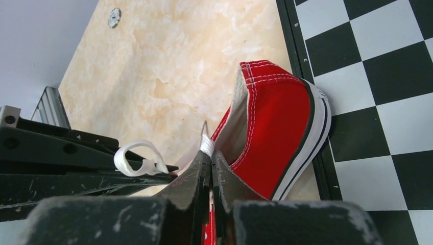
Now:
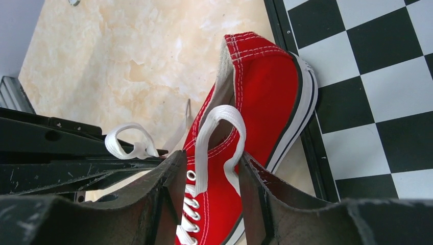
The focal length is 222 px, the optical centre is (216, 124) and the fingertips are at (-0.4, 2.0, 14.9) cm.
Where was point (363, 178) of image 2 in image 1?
[378, 212]
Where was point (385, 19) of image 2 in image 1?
[402, 52]
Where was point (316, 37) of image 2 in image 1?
[332, 66]
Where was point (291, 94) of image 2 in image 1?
[303, 121]
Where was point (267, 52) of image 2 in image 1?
[280, 79]
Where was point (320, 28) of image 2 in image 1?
[336, 58]
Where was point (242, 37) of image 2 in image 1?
[257, 64]
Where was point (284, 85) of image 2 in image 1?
[295, 111]
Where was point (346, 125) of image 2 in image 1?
[361, 155]
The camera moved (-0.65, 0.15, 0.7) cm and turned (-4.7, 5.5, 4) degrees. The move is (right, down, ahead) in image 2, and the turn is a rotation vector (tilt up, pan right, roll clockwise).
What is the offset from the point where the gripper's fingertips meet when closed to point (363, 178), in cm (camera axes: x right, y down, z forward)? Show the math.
Match in image 1: (378, 212)
Lens distortion: small
Without the rotation = (378, 212) rotated by (4.7, -5.5, -4) degrees = (348, 177)
Shift in x = 348 - 363 = -15 px
Pixels from centre = 348 - 216 = 132 px
Depth = (focal length × move right - pixels from centre × move ahead) / shift = (222 × (-0.65) - 132 × 0.7) / (-15) = (-144.3 - 92.4) / (-15) = -236.7 / (-15) = 15.8 cm
Right of the camera ≈ 10.7 cm
Down from the camera ≈ 3.9 cm
From the fingertips = (right, down, depth) - fingertips = (10.7, 3.9, 15.8) - (-0.4, 2.0, 14.9) = (11.1, 1.9, 0.9) cm
Would closing now pinch that exact spot? no
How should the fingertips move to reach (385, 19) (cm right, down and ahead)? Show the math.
Match in image 1: (402, 52)
Lens distortion: small
Without the rotation = (402, 52) rotated by (4.7, -5.5, -4) degrees = (368, 25)
Shift in x = 368 - 385 = -17 px
Pixels from centre = 368 - 216 = 152 px
Depth = (focal length × move right - pixels from centre × move ahead) / shift = (222 × (-0.65) - 152 × 0.7) / (-17) = (-144.3 - 106.4) / (-17) = -250.7 / (-17) = 14.7 cm
Right of the camera ≈ 11.4 cm
Down from the camera ≈ -7.1 cm
From the fingertips = (right, down, depth) - fingertips = (11.4, -7.1, 14.7) - (-0.4, 2.0, 14.9) = (11.8, -9.1, -0.2) cm
Would closing now pinch that exact spot? no
